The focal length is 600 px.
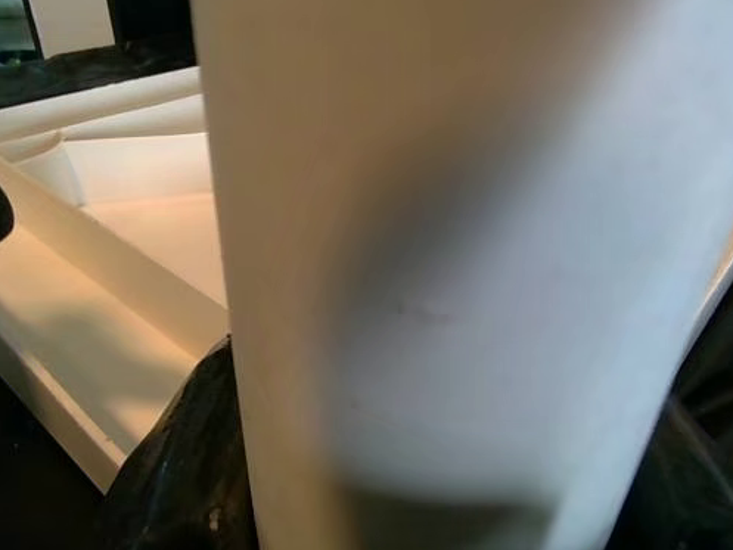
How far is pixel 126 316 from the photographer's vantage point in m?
0.203

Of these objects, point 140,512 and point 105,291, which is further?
point 105,291

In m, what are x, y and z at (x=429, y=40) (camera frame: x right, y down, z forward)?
(0.005, -0.018, 0.046)

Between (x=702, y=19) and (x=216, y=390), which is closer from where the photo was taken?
(x=702, y=19)

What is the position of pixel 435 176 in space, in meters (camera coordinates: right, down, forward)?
(0.006, -0.008, 0.050)

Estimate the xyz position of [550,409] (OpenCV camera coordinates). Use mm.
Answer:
(16, 12, 53)

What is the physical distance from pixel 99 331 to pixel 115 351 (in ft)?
0.045

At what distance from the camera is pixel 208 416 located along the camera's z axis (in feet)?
0.219

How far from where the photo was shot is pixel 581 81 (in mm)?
48

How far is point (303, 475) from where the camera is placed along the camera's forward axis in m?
0.056

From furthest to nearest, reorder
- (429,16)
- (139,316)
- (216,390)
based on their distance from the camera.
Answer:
(139,316) > (216,390) > (429,16)

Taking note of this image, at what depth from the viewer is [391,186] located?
5.1cm

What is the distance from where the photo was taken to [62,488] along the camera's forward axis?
146 millimetres

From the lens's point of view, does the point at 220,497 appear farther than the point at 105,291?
No

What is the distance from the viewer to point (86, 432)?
0.475 ft

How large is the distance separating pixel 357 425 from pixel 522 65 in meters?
0.033

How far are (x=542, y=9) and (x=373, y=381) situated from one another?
3.3cm

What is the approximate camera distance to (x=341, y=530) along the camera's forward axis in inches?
2.21

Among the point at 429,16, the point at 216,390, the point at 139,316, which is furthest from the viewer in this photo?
the point at 139,316

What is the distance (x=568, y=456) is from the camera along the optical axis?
0.179 ft

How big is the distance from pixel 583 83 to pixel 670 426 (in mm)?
39

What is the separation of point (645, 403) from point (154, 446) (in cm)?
5.2

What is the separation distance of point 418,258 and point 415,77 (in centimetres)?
1.5
